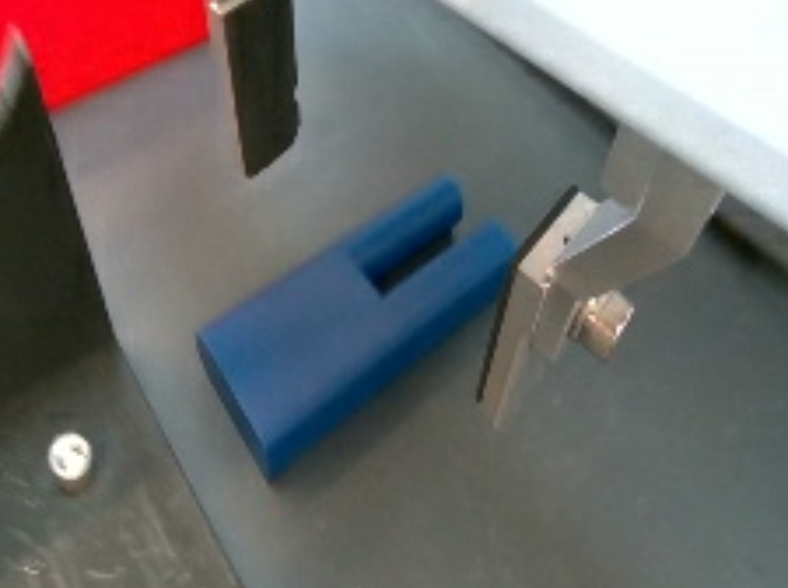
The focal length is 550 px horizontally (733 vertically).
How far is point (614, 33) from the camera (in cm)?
6.0
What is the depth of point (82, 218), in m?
0.19
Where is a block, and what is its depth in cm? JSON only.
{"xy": [295, 358], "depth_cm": 15.3}
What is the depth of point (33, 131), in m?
0.12
